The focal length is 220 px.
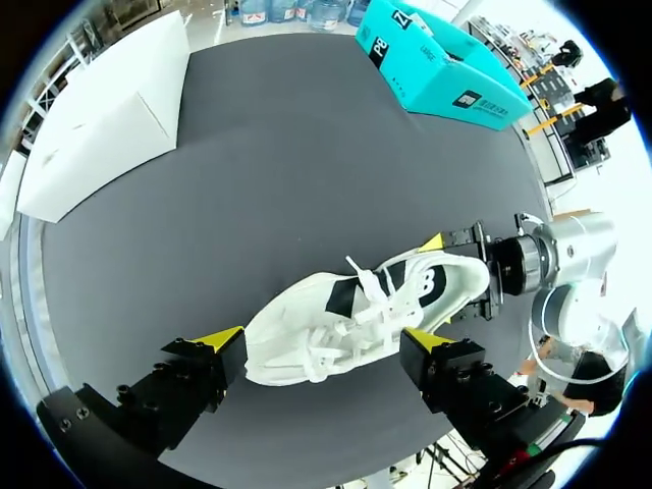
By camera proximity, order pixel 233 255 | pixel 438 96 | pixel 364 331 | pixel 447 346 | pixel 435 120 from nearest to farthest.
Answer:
pixel 447 346, pixel 364 331, pixel 233 255, pixel 438 96, pixel 435 120

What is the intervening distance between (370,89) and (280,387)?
516 millimetres

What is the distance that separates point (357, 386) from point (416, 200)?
29.3 centimetres

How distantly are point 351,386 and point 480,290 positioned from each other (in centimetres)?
21.3

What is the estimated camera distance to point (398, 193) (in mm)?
302

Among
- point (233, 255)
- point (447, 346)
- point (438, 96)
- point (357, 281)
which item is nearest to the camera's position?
point (447, 346)

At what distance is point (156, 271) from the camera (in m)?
0.22

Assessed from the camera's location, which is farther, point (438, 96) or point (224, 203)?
point (438, 96)

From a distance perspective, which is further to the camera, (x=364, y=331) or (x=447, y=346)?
(x=364, y=331)

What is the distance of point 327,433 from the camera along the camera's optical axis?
244 millimetres

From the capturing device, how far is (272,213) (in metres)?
0.26

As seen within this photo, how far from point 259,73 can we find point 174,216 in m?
0.29

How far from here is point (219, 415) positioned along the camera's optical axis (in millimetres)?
218

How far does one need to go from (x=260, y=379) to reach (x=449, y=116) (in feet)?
1.87

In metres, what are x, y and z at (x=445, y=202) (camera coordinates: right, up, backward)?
(0.207, 0.081, -0.321)

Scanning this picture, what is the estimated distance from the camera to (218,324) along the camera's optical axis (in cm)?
23.6

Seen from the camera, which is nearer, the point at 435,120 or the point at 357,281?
the point at 357,281

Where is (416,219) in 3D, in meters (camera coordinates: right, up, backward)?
(0.139, 0.045, -0.303)

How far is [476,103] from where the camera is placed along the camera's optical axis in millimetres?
286

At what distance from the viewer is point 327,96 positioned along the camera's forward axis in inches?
11.74

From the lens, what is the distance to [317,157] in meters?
0.28

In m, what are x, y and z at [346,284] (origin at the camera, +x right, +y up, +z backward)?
(0.024, -0.037, -0.225)

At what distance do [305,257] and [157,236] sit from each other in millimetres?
209
